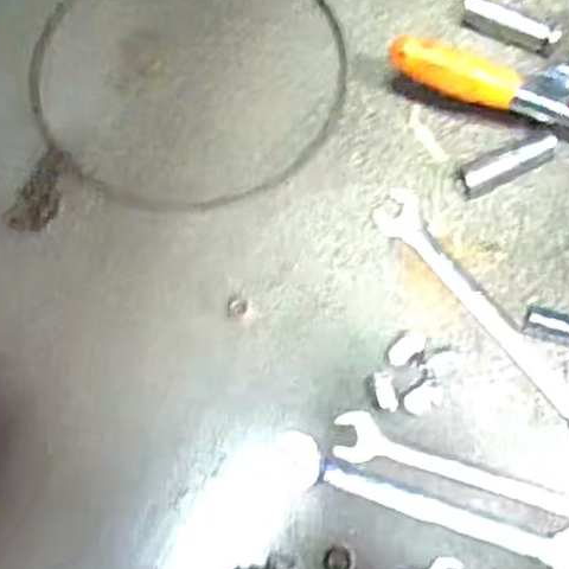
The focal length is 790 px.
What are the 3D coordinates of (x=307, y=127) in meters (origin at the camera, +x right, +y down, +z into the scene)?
(0.019, -0.127, 0.642)

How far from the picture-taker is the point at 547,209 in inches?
24.52

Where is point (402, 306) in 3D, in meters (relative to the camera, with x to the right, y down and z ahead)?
(0.089, 0.017, 0.596)

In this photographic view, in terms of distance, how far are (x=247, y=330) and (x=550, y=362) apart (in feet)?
0.748

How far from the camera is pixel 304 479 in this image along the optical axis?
0.562 meters

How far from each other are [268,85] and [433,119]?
0.449ft

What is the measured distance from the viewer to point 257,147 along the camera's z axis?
2.096 ft

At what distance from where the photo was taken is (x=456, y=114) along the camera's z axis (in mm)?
635

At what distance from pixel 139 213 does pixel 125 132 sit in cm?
7.0

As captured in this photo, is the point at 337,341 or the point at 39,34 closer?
the point at 337,341

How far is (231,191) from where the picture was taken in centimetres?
62.9

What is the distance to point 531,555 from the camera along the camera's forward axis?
0.549 m

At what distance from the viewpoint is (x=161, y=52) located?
0.662 meters

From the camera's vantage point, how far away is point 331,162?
634 millimetres

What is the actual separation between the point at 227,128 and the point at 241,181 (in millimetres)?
49

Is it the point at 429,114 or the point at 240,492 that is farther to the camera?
the point at 429,114

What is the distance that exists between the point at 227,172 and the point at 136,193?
7.4 cm

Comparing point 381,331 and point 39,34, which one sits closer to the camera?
point 381,331

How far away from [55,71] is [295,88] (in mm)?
199

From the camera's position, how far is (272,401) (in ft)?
1.909

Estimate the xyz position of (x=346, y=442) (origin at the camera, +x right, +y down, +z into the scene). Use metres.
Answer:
(0.045, 0.115, 0.569)
